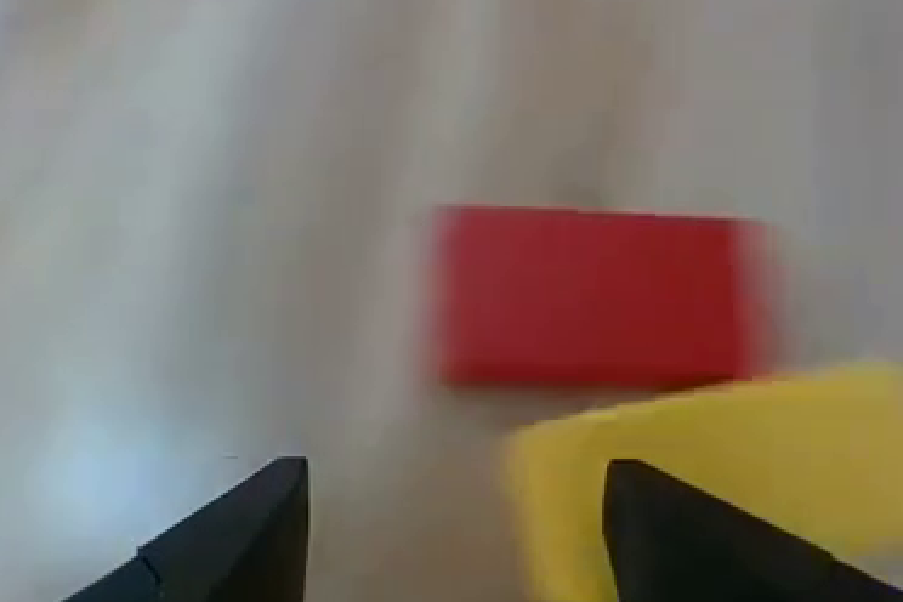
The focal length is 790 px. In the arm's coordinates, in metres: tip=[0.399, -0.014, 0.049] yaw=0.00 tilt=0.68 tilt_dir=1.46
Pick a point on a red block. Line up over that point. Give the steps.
Red block: pixel (593, 297)
Where the gripper would land: (431, 525)
Offset right in the picture ~ 0.027 m
Offset up in the picture ~ 0.038 m
Picture right, in the arm's axes = (cos(yaw), sin(yaw)) = (cos(0.00), sin(0.00)) = (1.000, 0.000)
Picture up, in the arm's axes = (-sin(yaw), cos(yaw)) = (0.000, 1.000)
Move = offset right * picture right + offset up * picture up = 0.027 * (1.000, 0.000) + 0.038 * (0.000, 1.000) = (0.027, 0.038) m
New position = tip + move = (0.399, -0.014) + (0.027, 0.038) = (0.426, 0.024) m
Length of the move = sqrt(0.027**2 + 0.038**2) = 0.047 m
Already lined up (within 0.02 m)? 0.047 >= 0.02, so no
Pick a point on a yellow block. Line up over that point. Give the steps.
Yellow block: pixel (797, 457)
Where the gripper would land: (431, 525)
Offset right in the picture ~ 0.053 m
Offset up in the picture ~ 0.007 m
Picture right, in the arm's axes = (cos(yaw), sin(yaw)) = (cos(0.00), sin(0.00)) = (1.000, 0.000)
Picture up, in the arm's axes = (-sin(yaw), cos(yaw)) = (0.000, 1.000)
Move = offset right * picture right + offset up * picture up = 0.053 * (1.000, 0.000) + 0.007 * (0.000, 1.000) = (0.053, 0.007) m
New position = tip + move = (0.399, -0.014) + (0.053, 0.007) = (0.452, -0.007) m
Length of the move = sqrt(0.053**2 + 0.007**2) = 0.053 m
Already lined up (within 0.02 m)? 0.053 >= 0.02, so no
